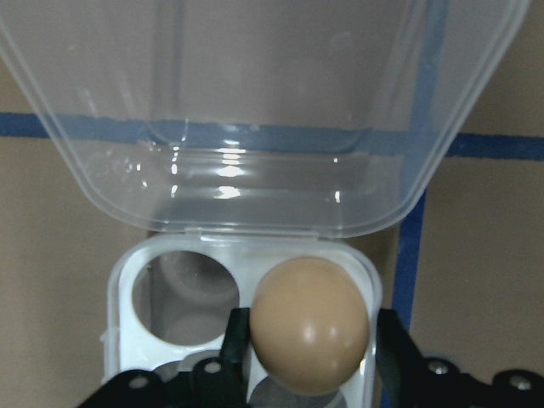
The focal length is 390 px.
If I'm looking through this camera, how far away is the brown egg located at 308,325? Use centimeters. No need to be exact. Don't use digits.
thirteen centimetres
How far is point 65,108 from where the picture was taken? Use centimeters. No need to be exact. Don't use digits.
nineteen centimetres
whether point 184,393 is farther from the viewer than point 273,376
no
Depth to point 16,154, please. Use centimeters. No need to be exact. Don't use digits.
nineteen centimetres
Along the viewing direction, how far away is point 75,178? Use centimeters. No need to be exact. Don't use digits.
nineteen centimetres
